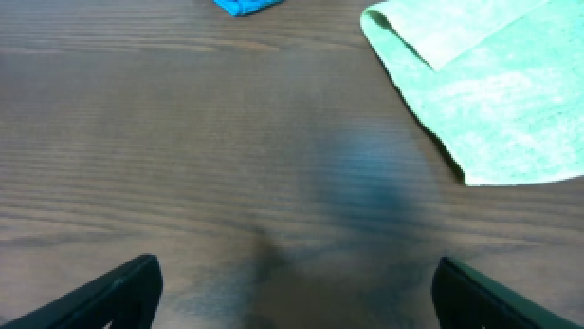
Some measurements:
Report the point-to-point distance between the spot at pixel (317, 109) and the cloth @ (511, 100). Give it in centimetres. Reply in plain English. Somewhere around 15.6cm.
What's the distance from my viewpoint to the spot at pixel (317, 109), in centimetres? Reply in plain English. 23.9cm, roughly.
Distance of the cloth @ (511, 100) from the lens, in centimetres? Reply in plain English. The depth is 23.5cm.
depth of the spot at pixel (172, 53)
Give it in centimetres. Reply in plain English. It's about 28.2cm away.
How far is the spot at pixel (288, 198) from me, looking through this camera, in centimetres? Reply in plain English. It's 20.2cm away.
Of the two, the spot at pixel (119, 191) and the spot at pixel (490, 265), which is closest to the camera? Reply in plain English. The spot at pixel (490, 265) is closer to the camera.
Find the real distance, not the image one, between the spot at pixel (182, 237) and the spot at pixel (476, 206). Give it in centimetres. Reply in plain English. About 19.2cm apart.
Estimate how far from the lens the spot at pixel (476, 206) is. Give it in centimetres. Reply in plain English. That's 19.2cm.
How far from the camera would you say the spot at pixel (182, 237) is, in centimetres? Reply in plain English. It's about 19.1cm away.
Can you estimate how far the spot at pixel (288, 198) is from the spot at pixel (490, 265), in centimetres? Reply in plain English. Somewhere around 12.8cm.
